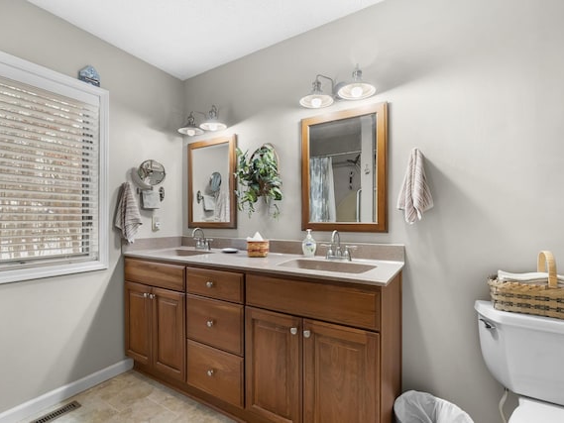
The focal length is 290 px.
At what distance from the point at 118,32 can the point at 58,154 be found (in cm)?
99

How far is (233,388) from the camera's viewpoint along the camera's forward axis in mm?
1650

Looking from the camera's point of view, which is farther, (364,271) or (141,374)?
(141,374)

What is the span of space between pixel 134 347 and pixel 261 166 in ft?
5.55

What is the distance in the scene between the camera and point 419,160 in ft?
5.38

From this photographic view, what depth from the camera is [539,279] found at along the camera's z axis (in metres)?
1.27

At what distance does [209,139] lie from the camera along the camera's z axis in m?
2.61

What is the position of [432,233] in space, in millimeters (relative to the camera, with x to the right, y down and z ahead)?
(856, 124, 1674)

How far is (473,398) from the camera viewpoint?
1547 mm

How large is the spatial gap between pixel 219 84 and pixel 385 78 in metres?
1.44

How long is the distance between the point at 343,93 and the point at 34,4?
203cm

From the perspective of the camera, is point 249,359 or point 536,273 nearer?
point 536,273

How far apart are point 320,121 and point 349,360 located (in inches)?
57.8

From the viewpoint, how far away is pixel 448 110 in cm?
164

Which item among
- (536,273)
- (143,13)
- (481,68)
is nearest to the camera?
(536,273)

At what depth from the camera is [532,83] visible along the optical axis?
57.2 inches

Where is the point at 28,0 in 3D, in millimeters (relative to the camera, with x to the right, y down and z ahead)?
(-1574, -1308, 1760)

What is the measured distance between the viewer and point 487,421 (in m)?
1.51

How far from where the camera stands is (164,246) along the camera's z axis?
2593mm

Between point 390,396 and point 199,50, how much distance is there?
105 inches

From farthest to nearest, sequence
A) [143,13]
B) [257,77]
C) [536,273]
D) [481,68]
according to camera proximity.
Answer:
1. [257,77]
2. [143,13]
3. [481,68]
4. [536,273]

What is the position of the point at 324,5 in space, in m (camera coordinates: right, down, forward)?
(0.27, -1.31, 1.85)

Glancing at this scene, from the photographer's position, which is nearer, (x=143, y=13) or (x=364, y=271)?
(x=364, y=271)
